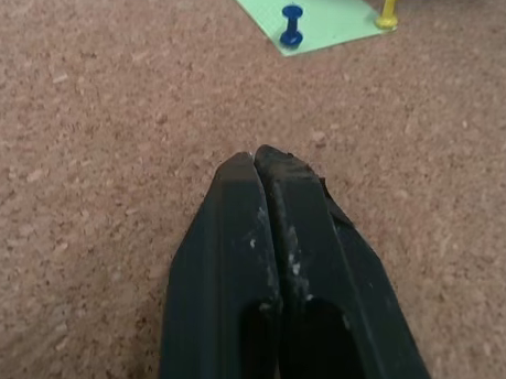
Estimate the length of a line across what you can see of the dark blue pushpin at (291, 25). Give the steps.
Actual span ~ 1.4 cm
Edge pixels: (291, 4), (291, 47)
Span in the image = 47 - 4 = 43 px
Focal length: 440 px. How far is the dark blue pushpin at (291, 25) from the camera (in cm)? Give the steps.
Distance from the camera = focal length * actual span / span in the image = 440 * 1.4 / 43 = 14.3 cm
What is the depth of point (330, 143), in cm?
12.1
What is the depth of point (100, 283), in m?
0.09
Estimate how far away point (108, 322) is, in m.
0.08
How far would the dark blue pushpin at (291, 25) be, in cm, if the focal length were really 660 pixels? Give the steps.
Distance from the camera = focal length * actual span / span in the image = 660 * 1.4 / 43 = 21.5 cm
